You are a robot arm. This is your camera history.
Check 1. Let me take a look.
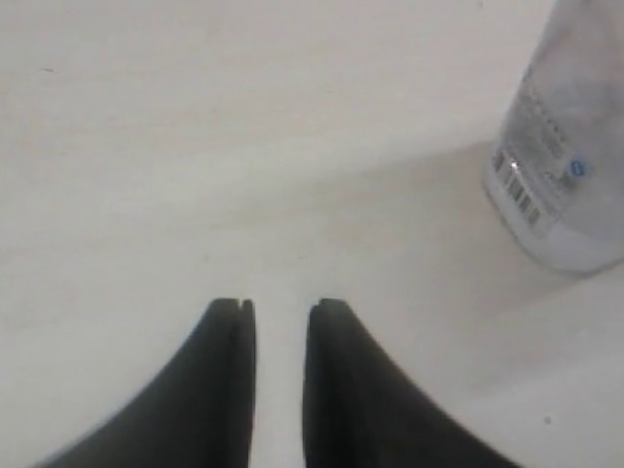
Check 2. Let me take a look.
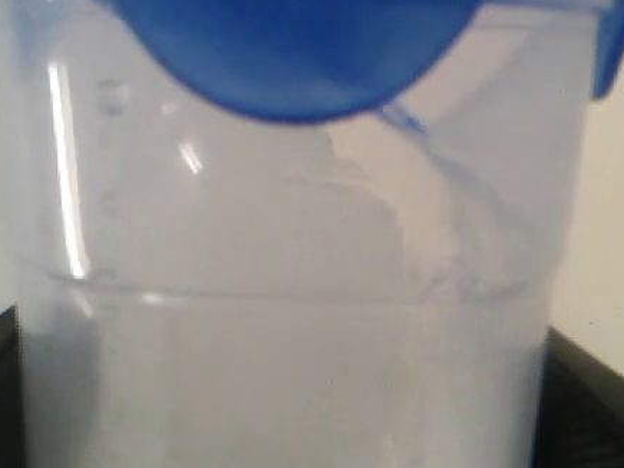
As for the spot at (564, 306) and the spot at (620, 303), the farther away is the spot at (564, 306).
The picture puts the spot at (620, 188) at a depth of 10.6 inches.
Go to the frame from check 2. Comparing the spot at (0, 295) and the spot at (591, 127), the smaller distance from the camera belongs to the spot at (591, 127).
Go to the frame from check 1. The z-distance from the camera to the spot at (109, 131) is 11.4 inches.
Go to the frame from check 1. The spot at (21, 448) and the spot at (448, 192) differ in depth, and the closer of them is the spot at (21, 448).
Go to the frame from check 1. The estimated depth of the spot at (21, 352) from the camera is 9.8 inches.
